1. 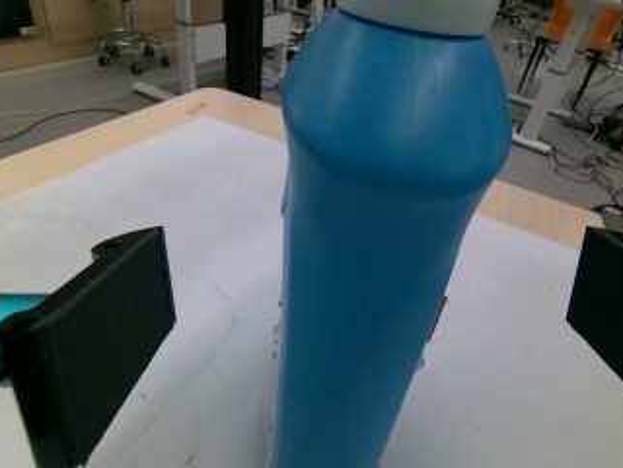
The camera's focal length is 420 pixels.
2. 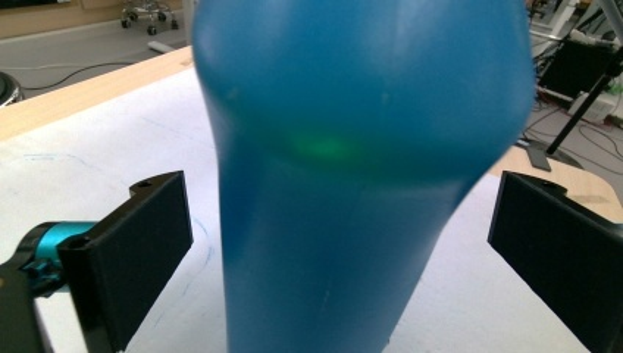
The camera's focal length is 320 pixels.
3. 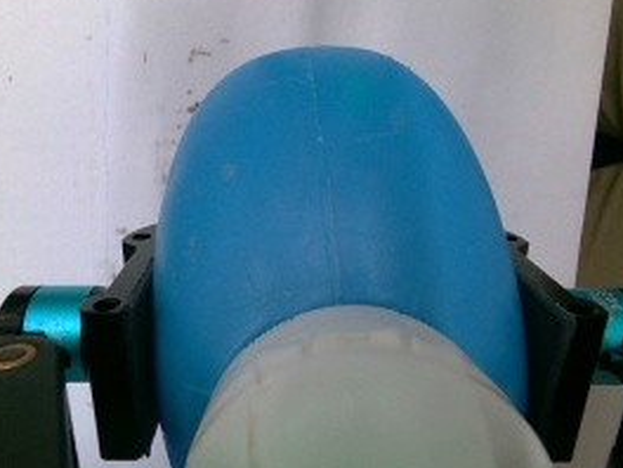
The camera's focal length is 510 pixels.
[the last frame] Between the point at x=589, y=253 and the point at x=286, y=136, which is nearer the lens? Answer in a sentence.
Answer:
Of the point at x=286, y=136 and the point at x=589, y=253, the shallower in depth is the point at x=286, y=136.
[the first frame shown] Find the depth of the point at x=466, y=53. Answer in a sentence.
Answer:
Looking through the camera, the point at x=466, y=53 is about 76 mm away.
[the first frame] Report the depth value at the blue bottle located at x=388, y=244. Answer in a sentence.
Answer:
The blue bottle located at x=388, y=244 appears at a camera distance of 82 mm.
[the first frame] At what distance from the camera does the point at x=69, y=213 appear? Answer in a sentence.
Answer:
Looking through the camera, the point at x=69, y=213 is about 301 mm away.
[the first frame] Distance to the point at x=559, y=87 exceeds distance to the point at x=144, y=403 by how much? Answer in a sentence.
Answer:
The point at x=559, y=87 is more remote from the camera than the point at x=144, y=403 by 1838 mm.
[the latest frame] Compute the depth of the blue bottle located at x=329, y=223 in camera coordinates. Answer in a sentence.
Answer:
The camera sees the blue bottle located at x=329, y=223 at a depth of 83 mm.
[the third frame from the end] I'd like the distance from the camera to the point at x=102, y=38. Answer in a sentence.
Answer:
From the lens, the point at x=102, y=38 is about 2447 mm away.
